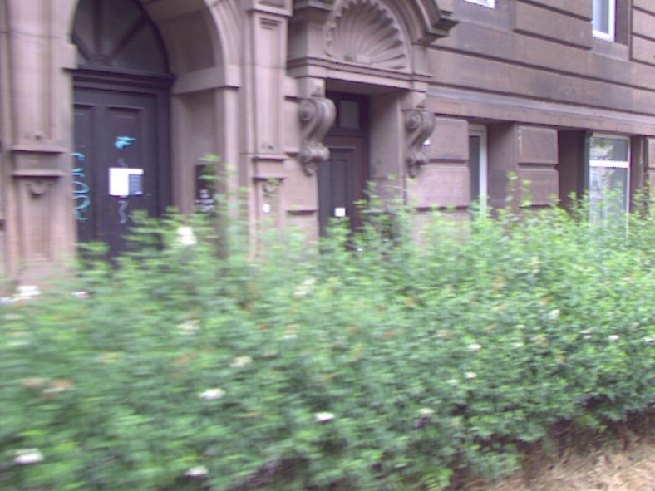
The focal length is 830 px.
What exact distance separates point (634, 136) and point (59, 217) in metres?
9.88

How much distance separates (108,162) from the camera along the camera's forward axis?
21.8ft

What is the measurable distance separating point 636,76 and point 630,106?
44 cm

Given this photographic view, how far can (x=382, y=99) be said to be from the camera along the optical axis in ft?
27.4

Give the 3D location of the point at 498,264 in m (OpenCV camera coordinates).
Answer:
(0.80, 0.09, 3.96)

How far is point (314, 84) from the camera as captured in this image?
709 cm

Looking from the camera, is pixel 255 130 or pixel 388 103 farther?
pixel 388 103

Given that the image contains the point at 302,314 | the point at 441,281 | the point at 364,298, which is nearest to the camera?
the point at 302,314

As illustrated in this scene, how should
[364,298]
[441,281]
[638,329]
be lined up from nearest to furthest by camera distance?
[364,298] → [441,281] → [638,329]

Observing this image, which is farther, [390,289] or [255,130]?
[255,130]

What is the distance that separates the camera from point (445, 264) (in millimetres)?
3643

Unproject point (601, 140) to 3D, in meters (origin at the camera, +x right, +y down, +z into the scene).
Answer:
(4.15, -1.54, 12.95)

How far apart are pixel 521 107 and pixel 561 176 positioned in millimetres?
2283

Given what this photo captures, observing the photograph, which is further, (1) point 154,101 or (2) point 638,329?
(1) point 154,101

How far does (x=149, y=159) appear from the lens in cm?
688

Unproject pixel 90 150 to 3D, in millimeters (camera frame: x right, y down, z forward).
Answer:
(-1900, -731, 6494)

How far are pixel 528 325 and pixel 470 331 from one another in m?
0.43

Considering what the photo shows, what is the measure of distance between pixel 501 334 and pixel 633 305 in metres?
1.18

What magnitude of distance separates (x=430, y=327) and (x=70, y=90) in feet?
11.5

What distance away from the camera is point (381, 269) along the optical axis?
381 centimetres

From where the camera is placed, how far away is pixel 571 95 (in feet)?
36.2

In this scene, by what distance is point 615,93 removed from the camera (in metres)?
12.0

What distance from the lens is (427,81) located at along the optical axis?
27.1 ft
